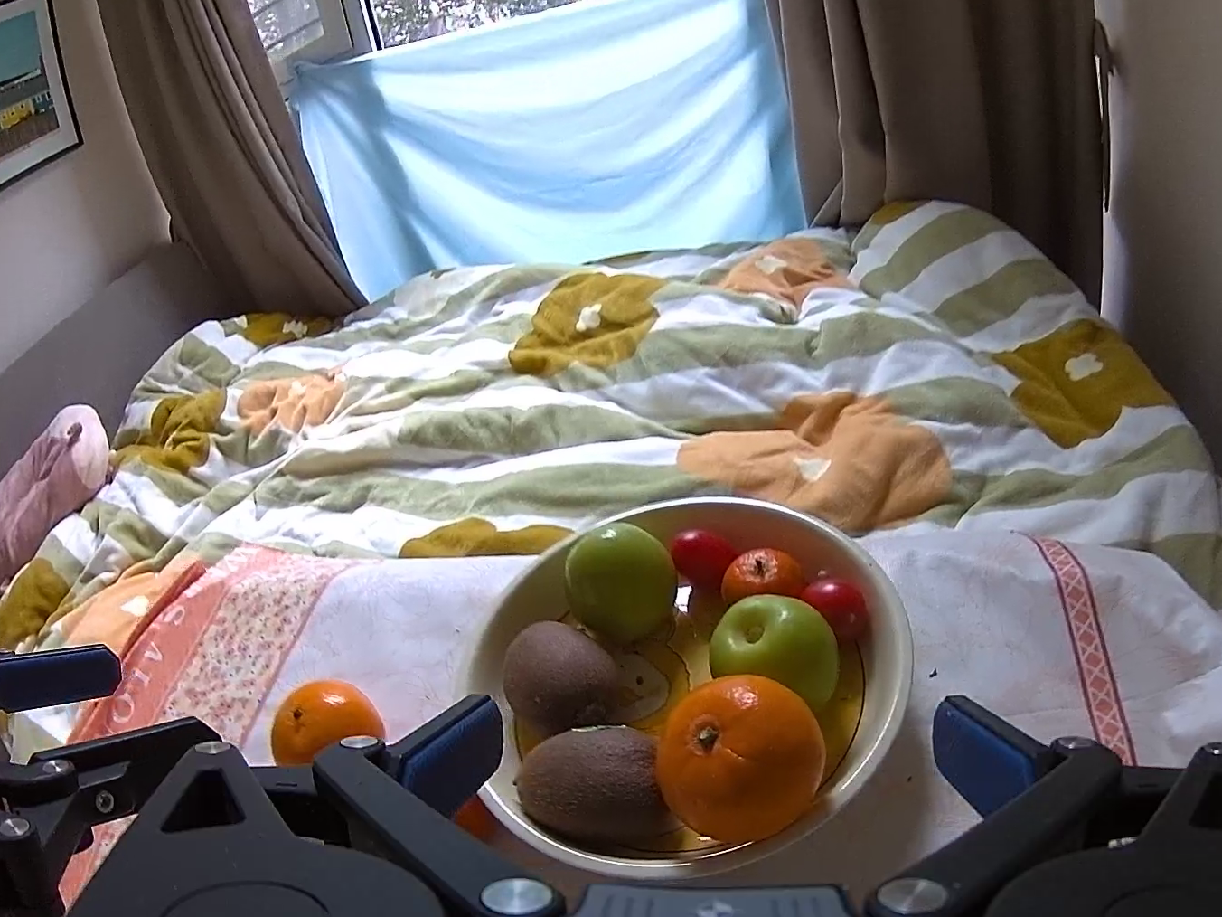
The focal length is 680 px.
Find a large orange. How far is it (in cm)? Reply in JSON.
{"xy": [741, 757], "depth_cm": 20.4}
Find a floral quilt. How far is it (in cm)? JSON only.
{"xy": [613, 393], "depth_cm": 86.0}
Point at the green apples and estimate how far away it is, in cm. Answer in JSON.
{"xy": [773, 648], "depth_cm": 25.3}
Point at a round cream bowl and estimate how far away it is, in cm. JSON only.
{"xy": [893, 619], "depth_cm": 27.7}
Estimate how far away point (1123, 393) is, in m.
0.643
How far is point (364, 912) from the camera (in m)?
0.049
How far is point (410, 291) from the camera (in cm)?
126.8
